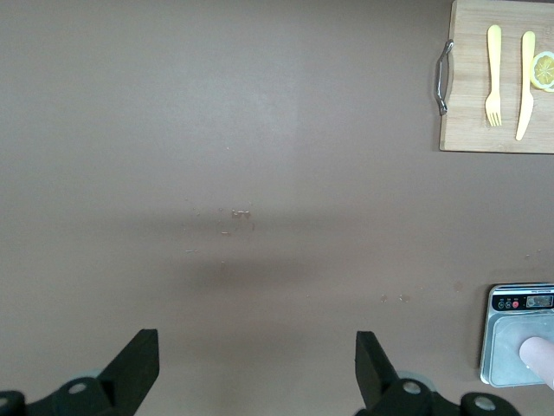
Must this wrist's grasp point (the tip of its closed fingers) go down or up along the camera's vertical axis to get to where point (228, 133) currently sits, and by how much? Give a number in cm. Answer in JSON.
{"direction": "up", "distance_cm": 18.7}

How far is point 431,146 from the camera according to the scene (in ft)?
1.899

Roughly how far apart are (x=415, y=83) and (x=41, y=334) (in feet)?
2.474

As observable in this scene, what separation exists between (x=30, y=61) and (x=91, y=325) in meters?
0.422

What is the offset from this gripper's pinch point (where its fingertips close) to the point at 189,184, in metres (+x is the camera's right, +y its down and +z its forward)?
(-0.136, -0.107, 0.380)

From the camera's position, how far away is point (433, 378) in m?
0.657

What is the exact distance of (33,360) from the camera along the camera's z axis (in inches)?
22.18

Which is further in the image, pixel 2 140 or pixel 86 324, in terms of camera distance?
pixel 86 324

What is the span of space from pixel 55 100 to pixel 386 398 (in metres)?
0.590

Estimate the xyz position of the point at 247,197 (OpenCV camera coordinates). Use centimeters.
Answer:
(-5.4, -2.4, 55.8)

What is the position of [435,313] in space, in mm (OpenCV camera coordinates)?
(297, 193, 634)

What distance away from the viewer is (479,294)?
63.7cm

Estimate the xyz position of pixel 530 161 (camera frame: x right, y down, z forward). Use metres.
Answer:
(0.455, -0.091, 0.604)

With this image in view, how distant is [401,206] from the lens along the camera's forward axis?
0.591 m

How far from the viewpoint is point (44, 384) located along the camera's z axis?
0.572m

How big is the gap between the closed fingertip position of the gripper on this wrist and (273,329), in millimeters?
463

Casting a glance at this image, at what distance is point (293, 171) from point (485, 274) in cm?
41.8

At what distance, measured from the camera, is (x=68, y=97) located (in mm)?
503

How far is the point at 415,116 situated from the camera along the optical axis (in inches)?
22.31

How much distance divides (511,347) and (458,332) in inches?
3.68

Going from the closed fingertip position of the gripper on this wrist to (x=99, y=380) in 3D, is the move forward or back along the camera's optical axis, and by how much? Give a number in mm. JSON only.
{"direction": "back", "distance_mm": 51}

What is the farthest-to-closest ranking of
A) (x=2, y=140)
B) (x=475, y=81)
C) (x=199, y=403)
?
(x=199, y=403) > (x=475, y=81) > (x=2, y=140)

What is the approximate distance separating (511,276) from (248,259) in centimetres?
50.5

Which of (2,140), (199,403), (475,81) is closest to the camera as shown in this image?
(2,140)

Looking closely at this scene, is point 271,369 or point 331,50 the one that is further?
point 271,369

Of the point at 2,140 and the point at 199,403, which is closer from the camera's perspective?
the point at 2,140

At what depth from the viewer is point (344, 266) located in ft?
1.960
